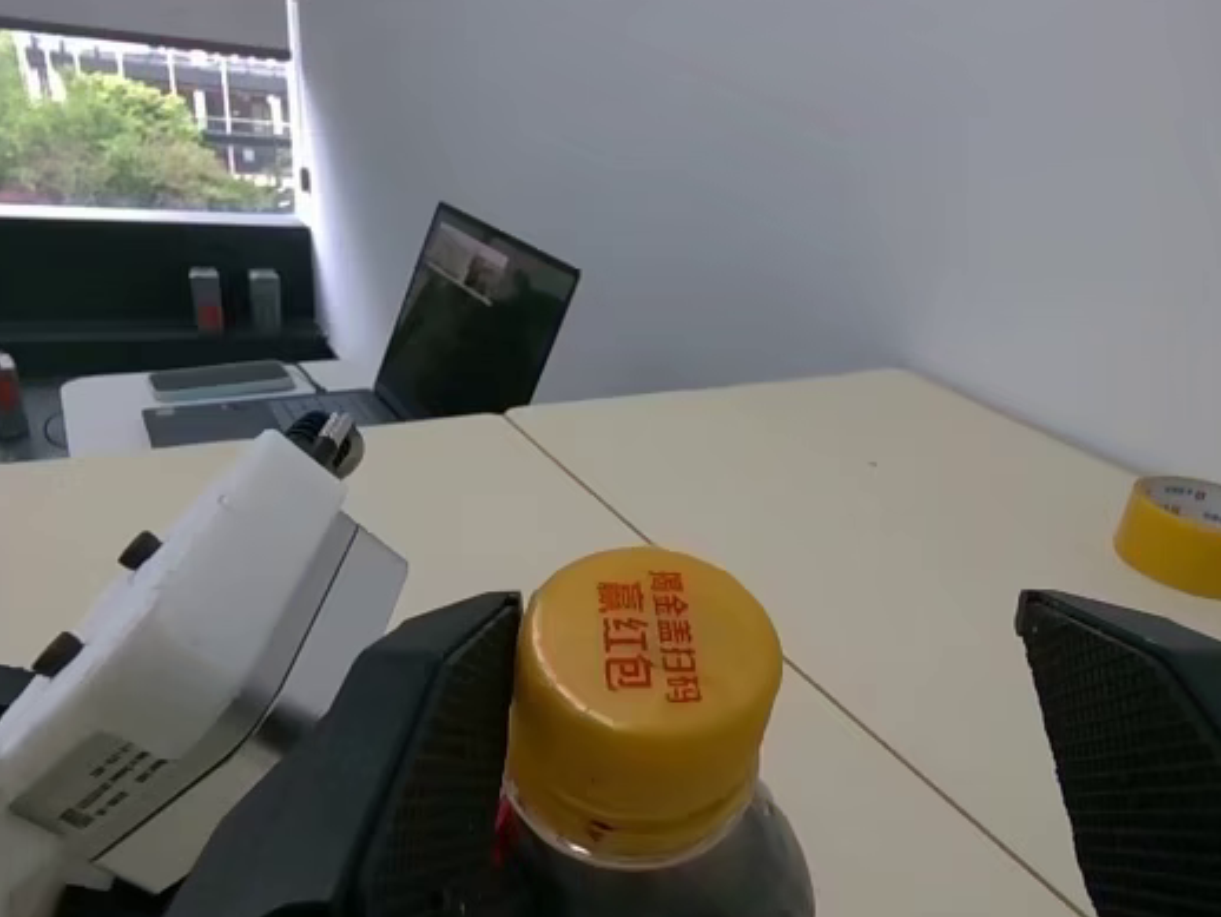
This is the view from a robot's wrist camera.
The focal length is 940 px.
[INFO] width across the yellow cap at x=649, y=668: 24 mm
